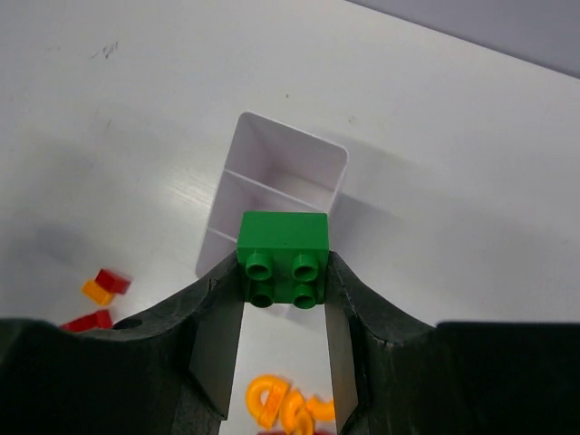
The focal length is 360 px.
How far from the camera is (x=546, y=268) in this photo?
0.369m

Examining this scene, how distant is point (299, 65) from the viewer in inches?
17.02

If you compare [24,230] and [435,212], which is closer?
[435,212]

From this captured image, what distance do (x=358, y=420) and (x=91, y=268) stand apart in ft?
1.382

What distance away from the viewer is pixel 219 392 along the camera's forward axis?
9.8 cm

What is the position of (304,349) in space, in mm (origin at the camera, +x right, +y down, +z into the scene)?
(8, 141, 376)

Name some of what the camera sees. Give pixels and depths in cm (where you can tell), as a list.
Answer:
- green brick (283, 237): 13.3 cm
- white tray (337, 178)

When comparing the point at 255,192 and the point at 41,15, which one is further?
the point at 41,15

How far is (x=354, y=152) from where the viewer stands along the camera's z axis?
0.408m

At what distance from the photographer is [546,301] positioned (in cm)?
36.4

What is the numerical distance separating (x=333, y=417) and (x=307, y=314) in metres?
0.104

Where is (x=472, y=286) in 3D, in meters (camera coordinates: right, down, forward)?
(0.185, 0.075, 0.373)

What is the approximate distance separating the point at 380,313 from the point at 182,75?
44.3 cm

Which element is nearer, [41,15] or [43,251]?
[43,251]

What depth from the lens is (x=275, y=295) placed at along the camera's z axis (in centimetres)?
14.1

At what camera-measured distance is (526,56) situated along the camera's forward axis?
40.4 cm

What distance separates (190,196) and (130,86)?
6.62 inches

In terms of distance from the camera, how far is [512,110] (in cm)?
40.0
